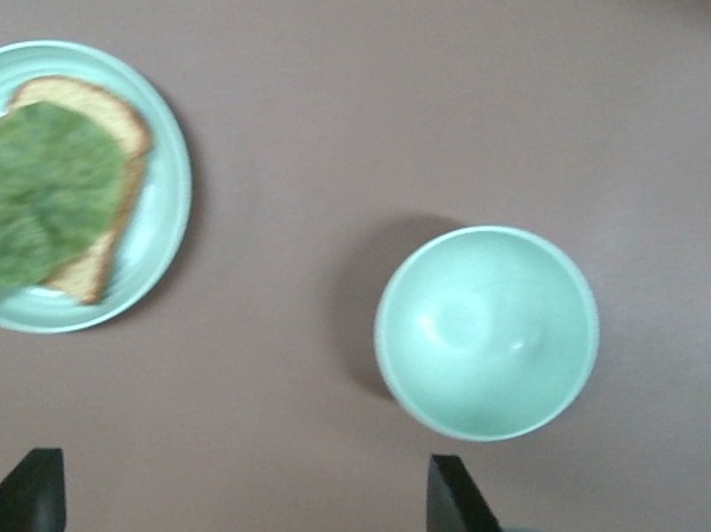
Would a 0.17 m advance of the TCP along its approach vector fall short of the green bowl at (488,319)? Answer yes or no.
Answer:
Yes.
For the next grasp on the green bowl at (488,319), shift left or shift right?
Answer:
Right.
